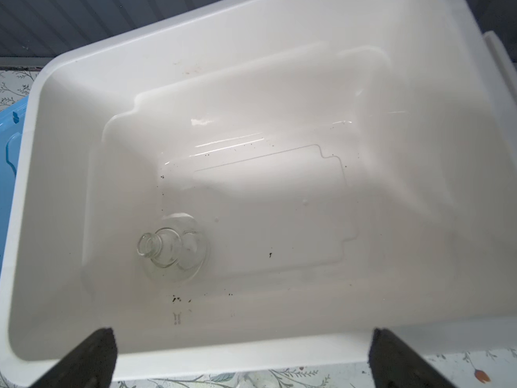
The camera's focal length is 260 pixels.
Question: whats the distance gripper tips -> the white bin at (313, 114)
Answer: approx. 0.280 meters

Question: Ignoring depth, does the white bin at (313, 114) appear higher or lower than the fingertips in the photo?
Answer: higher

